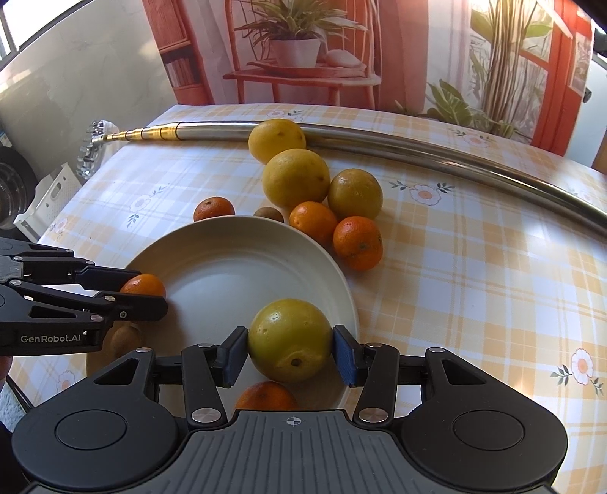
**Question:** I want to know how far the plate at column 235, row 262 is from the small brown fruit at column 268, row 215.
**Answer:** Around 47 mm, point to point.

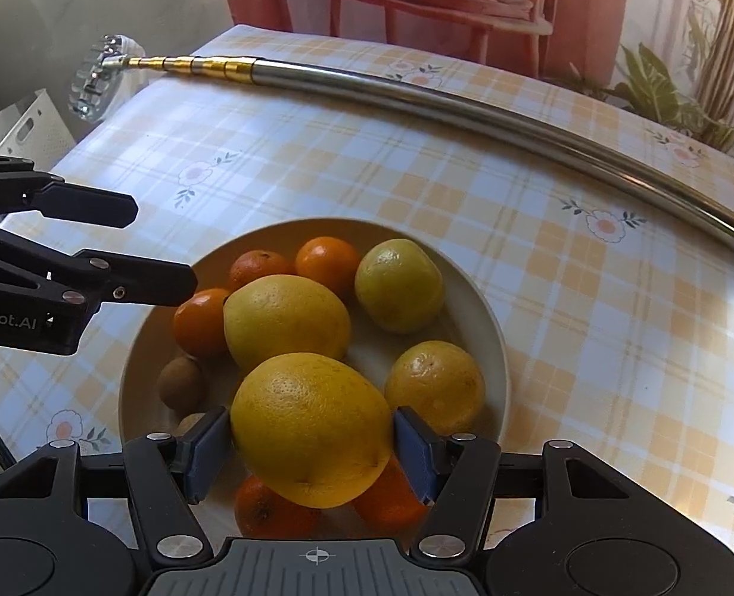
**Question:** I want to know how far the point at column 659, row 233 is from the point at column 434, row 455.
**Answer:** Around 287 mm, point to point.

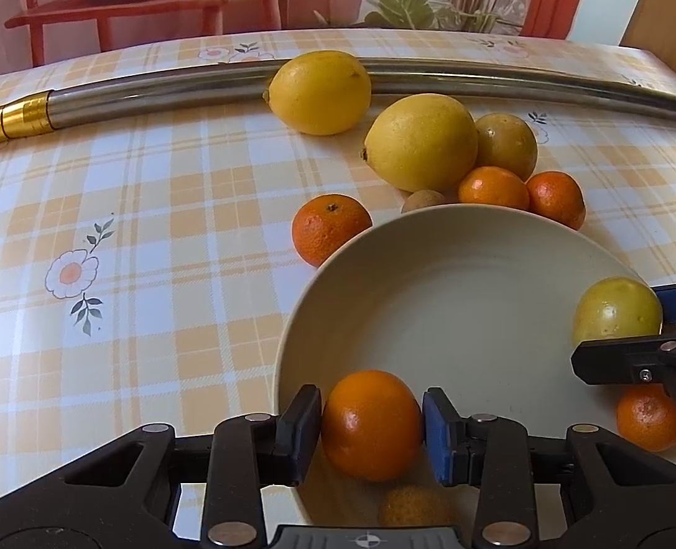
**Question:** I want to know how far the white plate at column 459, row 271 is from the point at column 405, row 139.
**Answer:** Around 73 mm, point to point.

